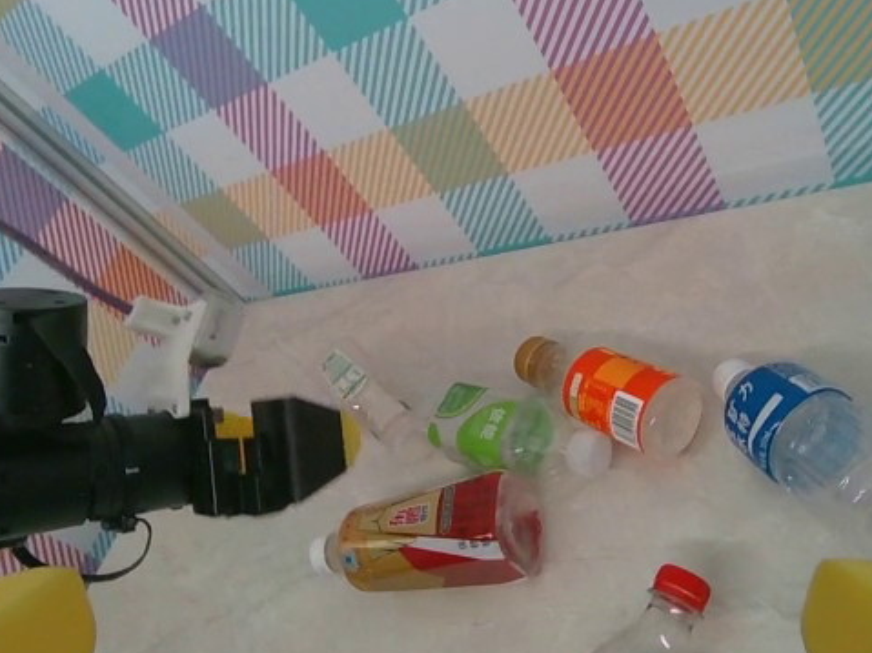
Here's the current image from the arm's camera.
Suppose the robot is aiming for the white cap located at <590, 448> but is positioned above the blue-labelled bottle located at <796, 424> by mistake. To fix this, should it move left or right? Left
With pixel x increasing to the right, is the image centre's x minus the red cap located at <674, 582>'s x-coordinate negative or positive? Negative
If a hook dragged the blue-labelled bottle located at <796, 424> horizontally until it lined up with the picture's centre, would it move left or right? Left
